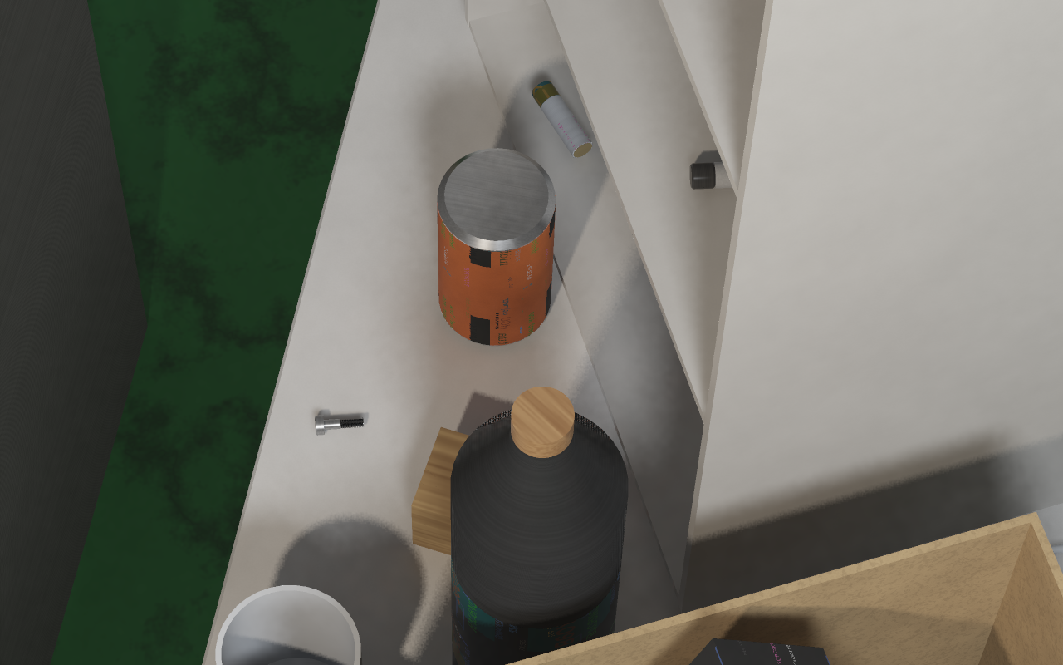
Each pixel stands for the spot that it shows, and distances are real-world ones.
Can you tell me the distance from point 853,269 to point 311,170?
154.0cm

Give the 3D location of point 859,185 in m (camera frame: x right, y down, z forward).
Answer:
(0.145, -0.065, 1.441)

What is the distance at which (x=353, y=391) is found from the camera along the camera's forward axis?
188.8cm

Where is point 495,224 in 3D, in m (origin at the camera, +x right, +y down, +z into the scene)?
(-0.020, -0.059, 1.801)

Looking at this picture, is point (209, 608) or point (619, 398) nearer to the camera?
point (619, 398)

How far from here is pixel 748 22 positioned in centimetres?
146.6

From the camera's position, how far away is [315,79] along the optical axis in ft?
10.016

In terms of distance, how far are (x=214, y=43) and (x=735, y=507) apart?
4.782 feet

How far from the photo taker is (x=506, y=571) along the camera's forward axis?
5.242ft

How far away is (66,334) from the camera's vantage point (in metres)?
2.604

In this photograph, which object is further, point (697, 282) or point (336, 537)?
point (336, 537)

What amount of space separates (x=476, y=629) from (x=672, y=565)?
0.600 feet

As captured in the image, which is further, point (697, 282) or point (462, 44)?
point (462, 44)

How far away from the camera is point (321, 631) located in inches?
69.47

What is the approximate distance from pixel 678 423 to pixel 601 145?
237mm

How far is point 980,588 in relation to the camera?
1.675 metres

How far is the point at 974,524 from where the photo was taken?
72.81 inches

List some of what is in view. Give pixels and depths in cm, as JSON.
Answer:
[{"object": "battery", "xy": [561, 119], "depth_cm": 195.2}, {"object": "bolt", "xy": [335, 424], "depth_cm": 186.9}]
